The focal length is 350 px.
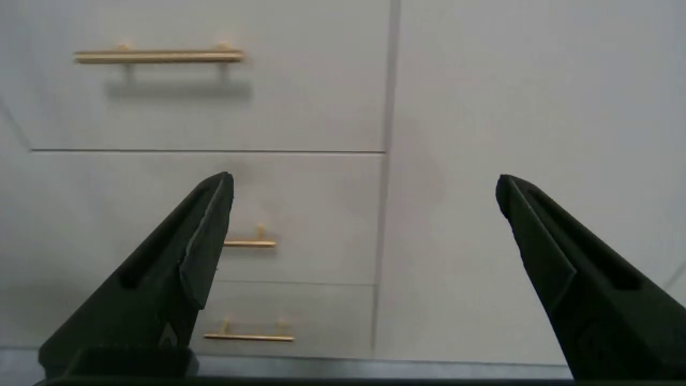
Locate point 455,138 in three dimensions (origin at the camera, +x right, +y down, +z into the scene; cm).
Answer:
(12.8, -6.1, 39.1)

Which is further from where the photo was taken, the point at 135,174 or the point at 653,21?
the point at 135,174

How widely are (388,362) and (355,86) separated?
0.618 metres

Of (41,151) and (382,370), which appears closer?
(41,151)

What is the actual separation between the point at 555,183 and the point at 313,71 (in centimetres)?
32.2

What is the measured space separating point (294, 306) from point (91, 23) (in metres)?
0.482

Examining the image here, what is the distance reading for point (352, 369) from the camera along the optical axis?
0.743 m

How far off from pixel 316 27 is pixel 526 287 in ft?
1.652

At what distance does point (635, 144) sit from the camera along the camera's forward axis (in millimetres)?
392

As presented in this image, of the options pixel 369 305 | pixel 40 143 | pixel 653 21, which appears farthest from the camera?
pixel 369 305

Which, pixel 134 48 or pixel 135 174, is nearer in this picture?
pixel 134 48

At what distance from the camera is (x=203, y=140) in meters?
0.395

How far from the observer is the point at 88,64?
0.342m

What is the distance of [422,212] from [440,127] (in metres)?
0.126

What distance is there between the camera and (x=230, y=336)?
26.01 inches

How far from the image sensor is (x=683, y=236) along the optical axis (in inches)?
19.03

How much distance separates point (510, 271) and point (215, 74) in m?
0.490

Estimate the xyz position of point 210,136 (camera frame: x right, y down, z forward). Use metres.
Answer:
(-0.145, -0.063, 0.392)

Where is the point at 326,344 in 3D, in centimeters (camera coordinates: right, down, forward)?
(-2.8, 30.6, 70.9)

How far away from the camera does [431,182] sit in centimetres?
43.0

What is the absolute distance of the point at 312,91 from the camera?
1.177ft

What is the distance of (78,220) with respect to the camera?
18.96 inches

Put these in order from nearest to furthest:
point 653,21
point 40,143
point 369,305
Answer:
point 653,21
point 40,143
point 369,305
